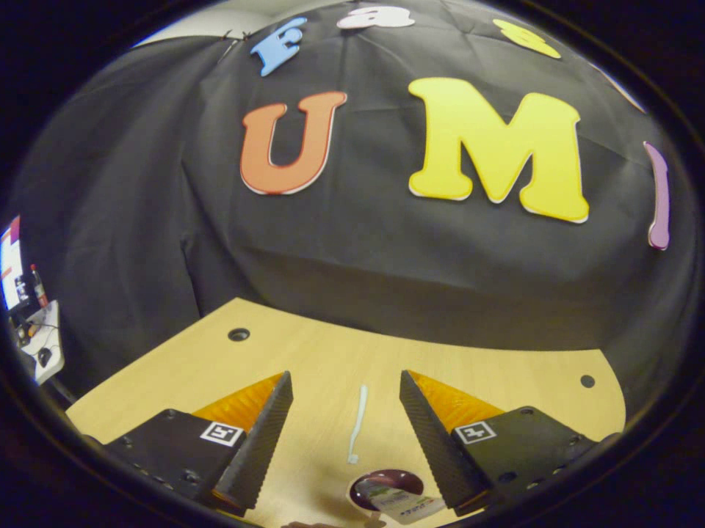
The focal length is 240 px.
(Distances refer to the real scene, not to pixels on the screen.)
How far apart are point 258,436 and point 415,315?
0.443 meters

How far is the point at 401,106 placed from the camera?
1.210 feet

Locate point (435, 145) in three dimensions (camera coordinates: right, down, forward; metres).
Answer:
(0.155, -0.251, 0.367)

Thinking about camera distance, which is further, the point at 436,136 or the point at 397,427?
the point at 436,136

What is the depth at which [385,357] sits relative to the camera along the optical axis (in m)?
0.445

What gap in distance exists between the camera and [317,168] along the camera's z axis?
18.67 inches

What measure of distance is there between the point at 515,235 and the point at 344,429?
18.31 inches

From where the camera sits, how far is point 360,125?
0.415 meters

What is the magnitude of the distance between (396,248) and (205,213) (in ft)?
1.946

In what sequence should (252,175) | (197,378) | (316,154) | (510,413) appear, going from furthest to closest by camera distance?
1. (252,175)
2. (316,154)
3. (197,378)
4. (510,413)

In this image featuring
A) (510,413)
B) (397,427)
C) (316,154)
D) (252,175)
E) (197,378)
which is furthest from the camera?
(252,175)

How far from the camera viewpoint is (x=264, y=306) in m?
0.628

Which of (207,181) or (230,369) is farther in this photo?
(207,181)

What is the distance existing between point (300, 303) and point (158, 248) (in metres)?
0.559

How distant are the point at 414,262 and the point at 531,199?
26.9 centimetres

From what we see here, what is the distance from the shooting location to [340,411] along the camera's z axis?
0.308m

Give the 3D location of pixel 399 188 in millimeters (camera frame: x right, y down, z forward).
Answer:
(90, -163, 420)

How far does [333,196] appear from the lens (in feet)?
1.558

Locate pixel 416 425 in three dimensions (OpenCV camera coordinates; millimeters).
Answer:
(35, 98, 94)

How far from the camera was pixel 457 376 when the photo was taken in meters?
0.374

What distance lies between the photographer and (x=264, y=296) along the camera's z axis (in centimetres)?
62.0

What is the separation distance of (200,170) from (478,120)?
776 mm

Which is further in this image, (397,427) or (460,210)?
(460,210)
